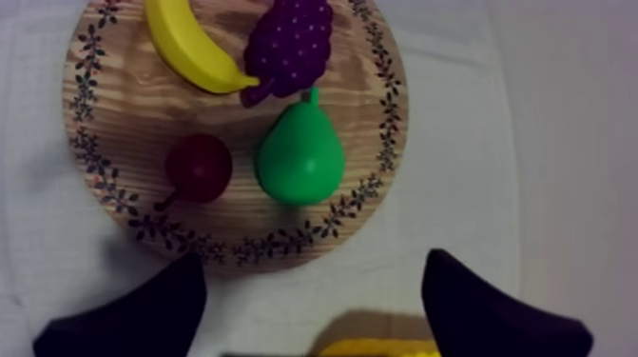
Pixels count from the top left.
**Question:** Measure the spot at pixel x=341, y=321 to the spot at pixel x=327, y=263, straight line. Report lengths in cm. A rough figure will do.
**Answer:** 6

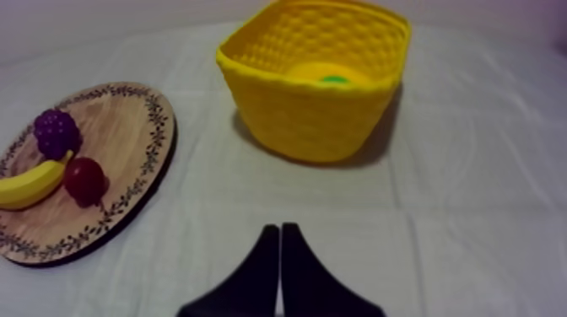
**Question:** Measure the spot at pixel x=367, y=129 to the spot at pixel x=238, y=104, straight line. Report lengths in cm. A rough figure will do.
**Answer:** 13

